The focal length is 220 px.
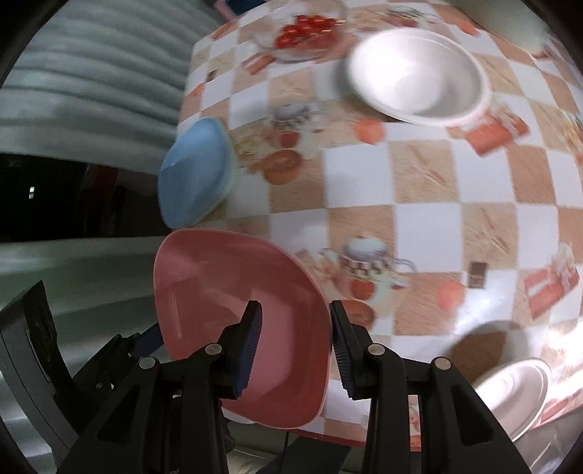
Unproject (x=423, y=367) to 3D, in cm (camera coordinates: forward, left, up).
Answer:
(6.8, -5.1, -4.6)

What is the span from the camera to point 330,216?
9.38 inches

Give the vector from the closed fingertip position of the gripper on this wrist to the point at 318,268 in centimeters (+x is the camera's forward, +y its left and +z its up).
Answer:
(11.7, -2.6, 1.5)

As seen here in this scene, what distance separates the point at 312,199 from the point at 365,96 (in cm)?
12.7

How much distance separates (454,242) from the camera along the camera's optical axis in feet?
0.595

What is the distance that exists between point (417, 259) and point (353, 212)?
0.082 m

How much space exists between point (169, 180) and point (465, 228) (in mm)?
432

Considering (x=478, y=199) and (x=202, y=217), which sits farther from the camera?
(x=202, y=217)

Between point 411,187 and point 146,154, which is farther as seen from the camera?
point 146,154

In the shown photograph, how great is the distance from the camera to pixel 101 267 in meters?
0.432

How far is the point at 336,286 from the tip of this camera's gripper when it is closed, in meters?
0.118

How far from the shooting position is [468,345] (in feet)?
0.555

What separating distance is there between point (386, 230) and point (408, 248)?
2.9 cm

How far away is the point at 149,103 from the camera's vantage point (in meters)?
0.517

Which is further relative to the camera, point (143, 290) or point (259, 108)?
point (143, 290)

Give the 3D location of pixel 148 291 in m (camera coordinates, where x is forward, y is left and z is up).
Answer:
(0.573, 0.445, -0.131)

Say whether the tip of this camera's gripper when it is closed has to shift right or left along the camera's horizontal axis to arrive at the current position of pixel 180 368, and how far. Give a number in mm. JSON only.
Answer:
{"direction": "left", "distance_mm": 45}

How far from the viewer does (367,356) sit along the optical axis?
0.073 m

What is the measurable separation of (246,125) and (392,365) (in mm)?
326

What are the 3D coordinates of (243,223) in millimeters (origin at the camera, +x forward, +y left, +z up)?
(289, 66, 33)

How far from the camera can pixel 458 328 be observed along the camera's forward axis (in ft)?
0.583

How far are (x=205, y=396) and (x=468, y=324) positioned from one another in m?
0.243

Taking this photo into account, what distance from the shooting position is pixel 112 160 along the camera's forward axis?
0.488m

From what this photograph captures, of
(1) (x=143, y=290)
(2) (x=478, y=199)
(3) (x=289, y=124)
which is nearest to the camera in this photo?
(2) (x=478, y=199)

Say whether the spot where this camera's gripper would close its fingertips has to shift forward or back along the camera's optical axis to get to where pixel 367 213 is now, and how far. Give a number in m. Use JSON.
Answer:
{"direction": "forward", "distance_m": 0.092}

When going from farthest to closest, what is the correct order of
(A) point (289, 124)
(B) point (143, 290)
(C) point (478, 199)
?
(B) point (143, 290)
(A) point (289, 124)
(C) point (478, 199)

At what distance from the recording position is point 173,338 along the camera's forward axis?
16.7 centimetres
